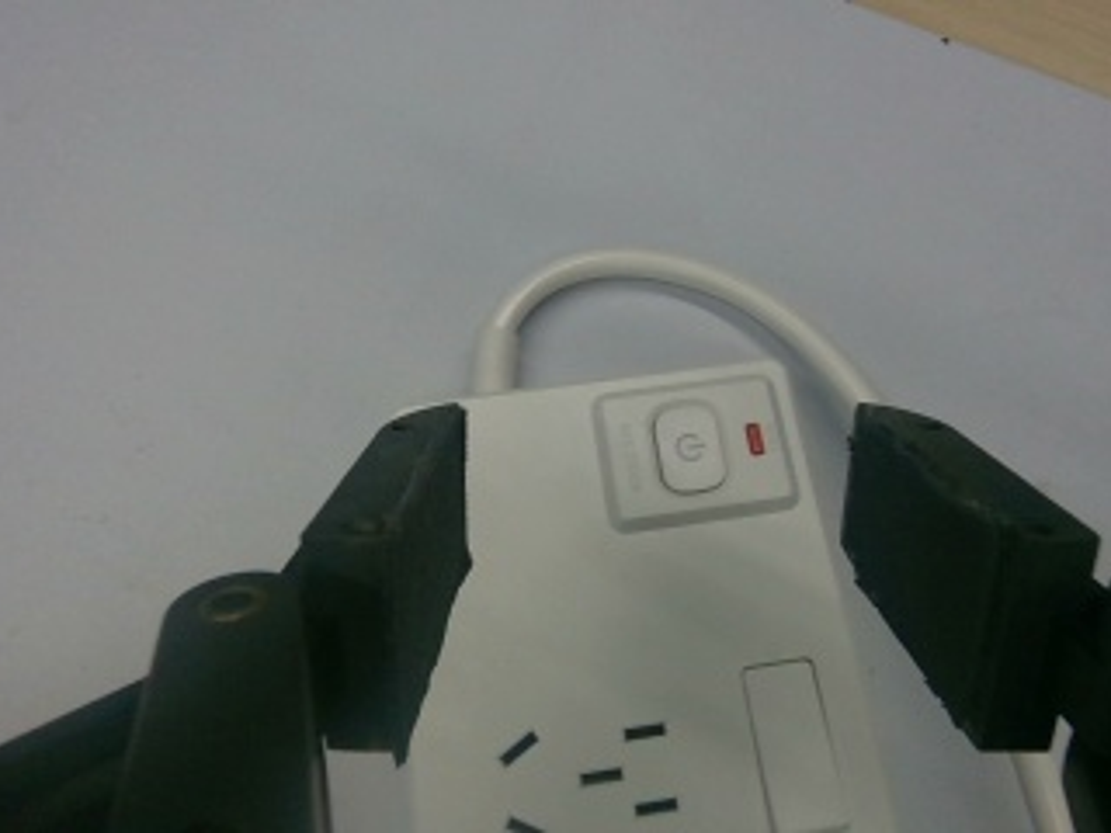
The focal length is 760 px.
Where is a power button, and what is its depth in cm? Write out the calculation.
Position in the image: (689, 452)
Opposite edges: (681, 405), (696, 490)
Apparent size = √((696 − 681)² + (490 − 405)²) = 86 px
Actual size ≈ 1.8 cm
Depth = focal length × actual size ÷ apparent size = 760 × 1.8 ÷ 86 = 15.9 cm
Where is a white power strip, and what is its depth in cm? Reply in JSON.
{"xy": [637, 692], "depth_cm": 13.8}
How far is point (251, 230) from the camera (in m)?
0.20
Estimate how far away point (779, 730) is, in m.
0.14
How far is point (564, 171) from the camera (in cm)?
20.3
